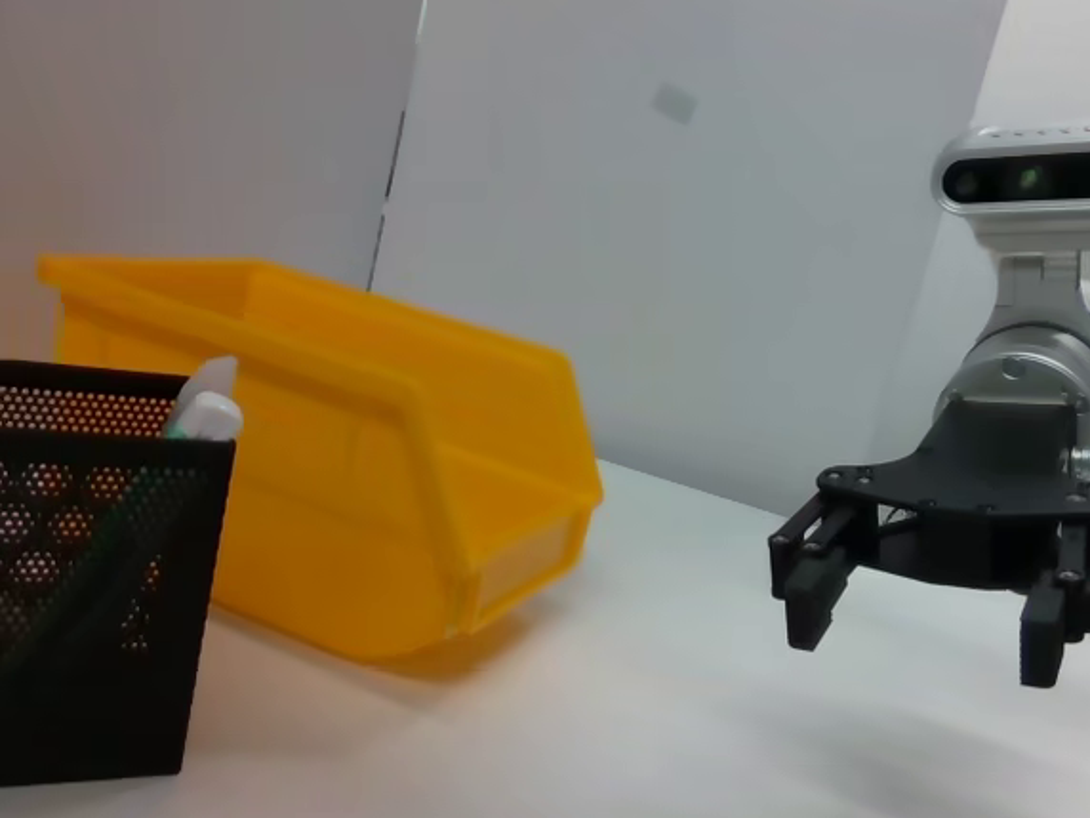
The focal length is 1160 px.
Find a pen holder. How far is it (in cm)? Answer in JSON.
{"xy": [88, 607], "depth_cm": 33.7}
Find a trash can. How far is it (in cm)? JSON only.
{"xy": [382, 492], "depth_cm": 43.5}
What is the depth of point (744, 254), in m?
0.849
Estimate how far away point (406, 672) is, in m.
0.466
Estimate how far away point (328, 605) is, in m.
0.457
